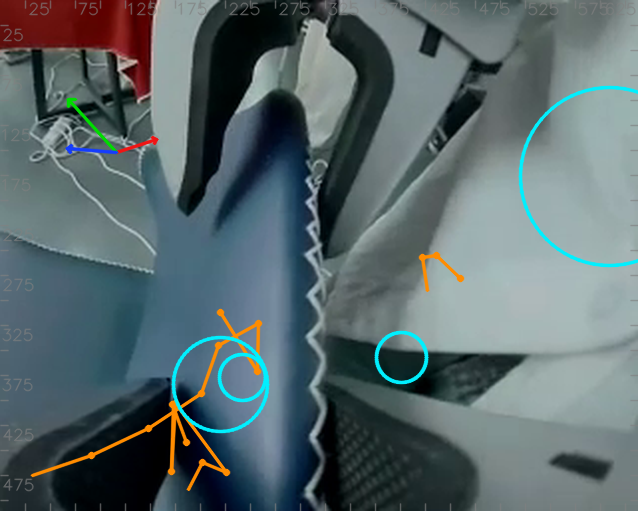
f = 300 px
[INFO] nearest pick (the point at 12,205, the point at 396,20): The point at 396,20
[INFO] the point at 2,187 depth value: 753 millimeters
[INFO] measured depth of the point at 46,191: 838 millimeters
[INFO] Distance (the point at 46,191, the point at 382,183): 1311 millimeters
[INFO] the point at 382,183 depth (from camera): 109 millimeters
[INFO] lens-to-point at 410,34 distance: 86 millimeters
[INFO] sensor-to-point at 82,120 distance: 1042 millimeters
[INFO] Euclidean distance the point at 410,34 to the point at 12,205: 1358 millimeters
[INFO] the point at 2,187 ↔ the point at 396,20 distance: 1449 millimeters
